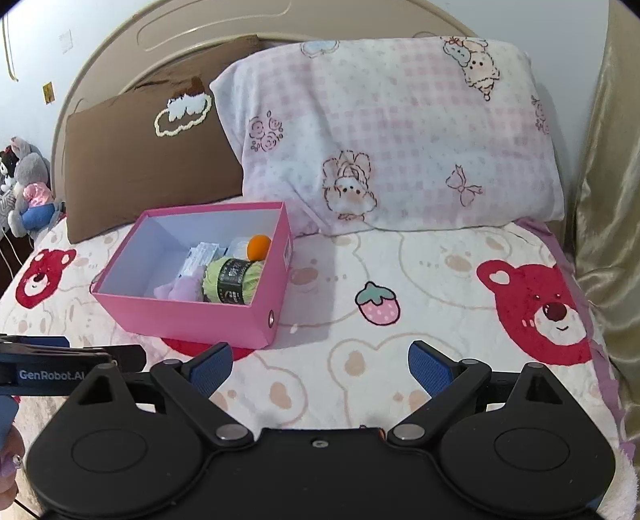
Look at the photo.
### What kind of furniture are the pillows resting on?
A bed with a patterned cover.

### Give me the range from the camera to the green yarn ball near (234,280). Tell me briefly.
It's 40.4 centimeters away.

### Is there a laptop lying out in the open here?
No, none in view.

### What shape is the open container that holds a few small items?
It is rectangular.

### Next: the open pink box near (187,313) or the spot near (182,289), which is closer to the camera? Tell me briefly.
Should be the open pink box.

